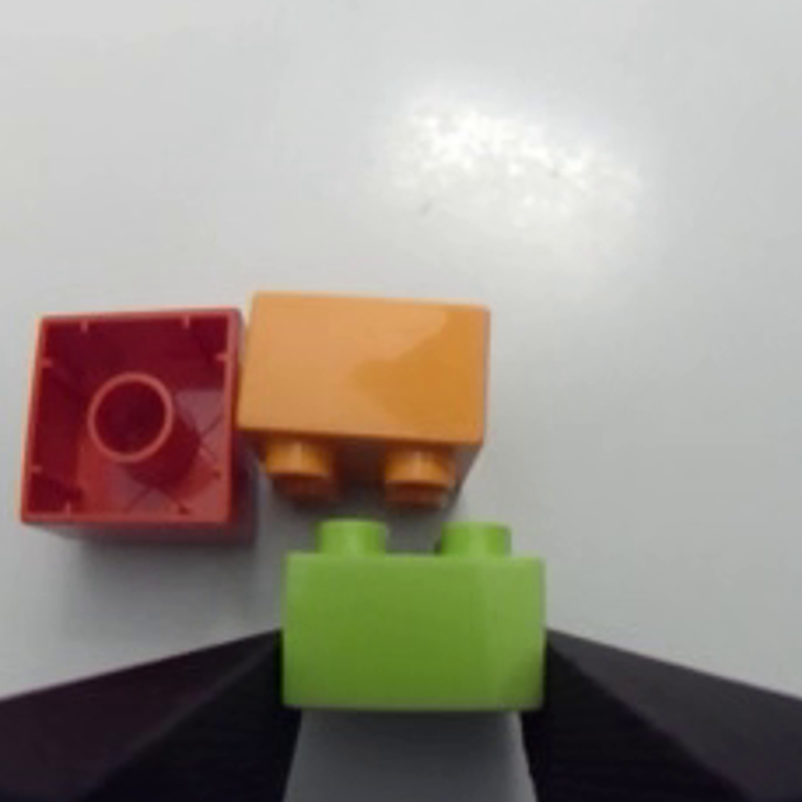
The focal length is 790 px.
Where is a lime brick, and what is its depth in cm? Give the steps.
Pixel: (415, 607)
Opposite edges: (281, 616), (544, 616)
Span in pixels = 544 - 281 = 263 px
Physical span: about 3.2 cm
Depth = focal length * physical span / span in pixels = 790 * 3.2 / 263 = 9.6 cm
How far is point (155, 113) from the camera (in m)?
0.146
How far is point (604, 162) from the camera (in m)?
0.145
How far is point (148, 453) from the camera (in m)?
0.107
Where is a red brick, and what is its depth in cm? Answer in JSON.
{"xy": [134, 429], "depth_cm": 11.6}
